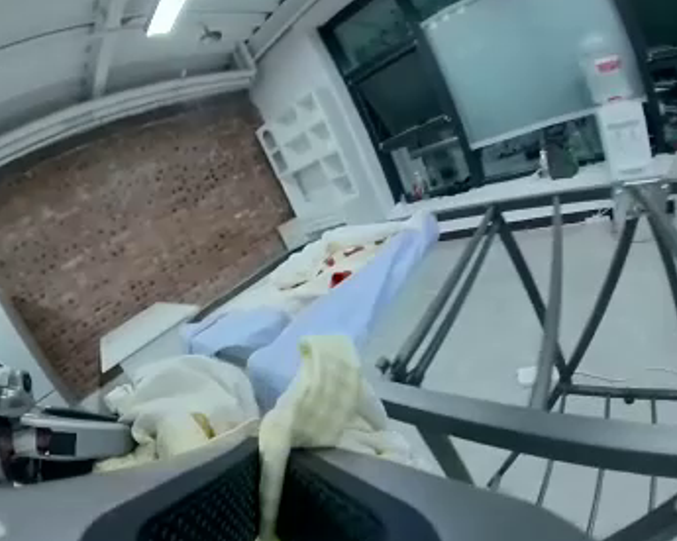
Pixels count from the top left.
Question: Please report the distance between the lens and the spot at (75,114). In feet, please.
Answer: I'd say 5.4 feet.

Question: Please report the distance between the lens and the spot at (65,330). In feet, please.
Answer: I'd say 5.8 feet.

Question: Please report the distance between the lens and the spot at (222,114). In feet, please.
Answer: I'd say 10.1 feet.

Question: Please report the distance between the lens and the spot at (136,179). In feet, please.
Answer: I'd say 7.7 feet.

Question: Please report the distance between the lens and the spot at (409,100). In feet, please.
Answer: I'd say 9.4 feet.

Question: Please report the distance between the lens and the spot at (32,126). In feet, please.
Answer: I'd say 4.5 feet.

